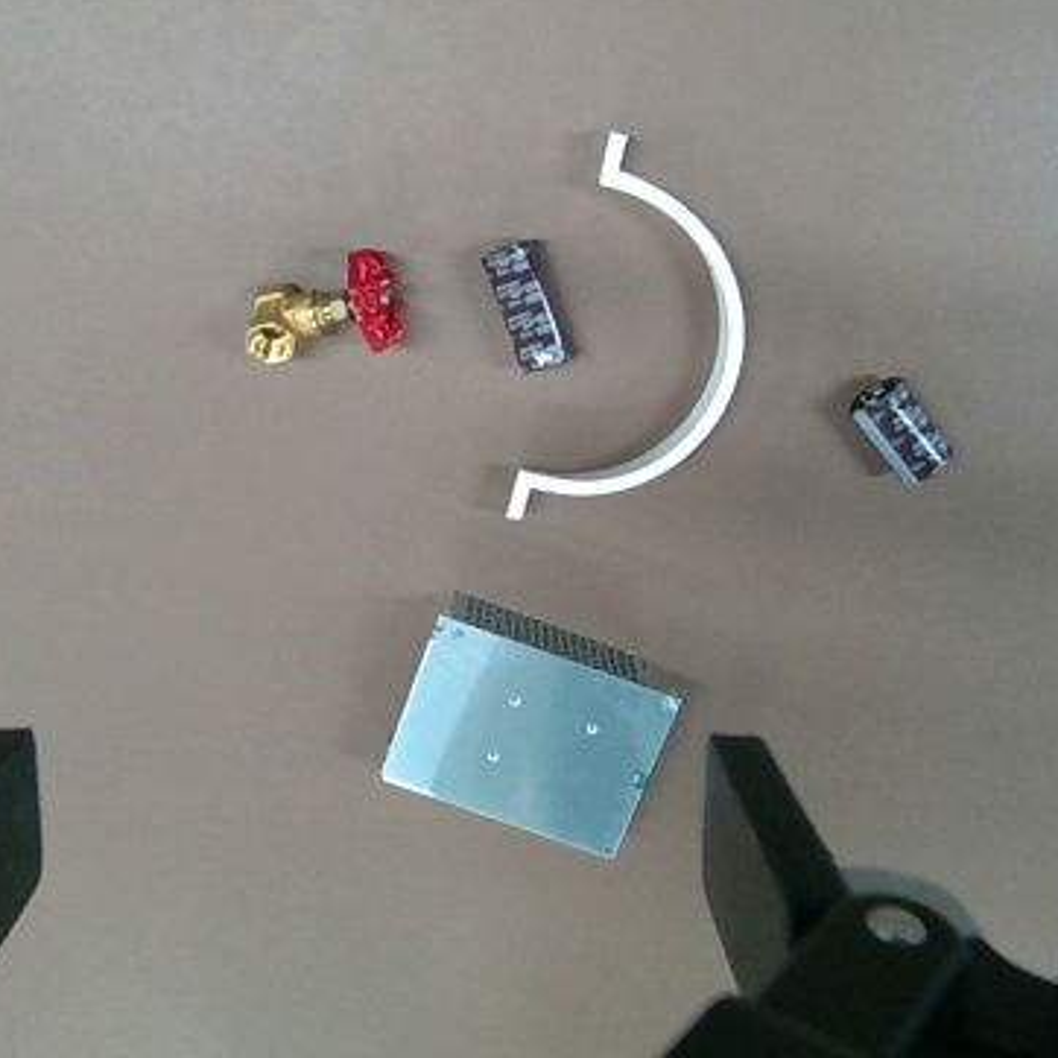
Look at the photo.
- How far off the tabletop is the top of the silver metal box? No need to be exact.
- 4 centimeters.
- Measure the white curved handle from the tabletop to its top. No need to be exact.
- 2 centimeters.
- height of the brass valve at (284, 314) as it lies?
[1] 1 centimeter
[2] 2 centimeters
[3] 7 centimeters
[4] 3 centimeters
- [4] 3 centimeters
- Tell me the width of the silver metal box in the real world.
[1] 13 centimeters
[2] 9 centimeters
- [1] 13 centimeters
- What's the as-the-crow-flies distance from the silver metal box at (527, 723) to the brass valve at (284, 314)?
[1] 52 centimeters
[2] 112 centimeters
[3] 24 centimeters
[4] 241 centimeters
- [3] 24 centimeters
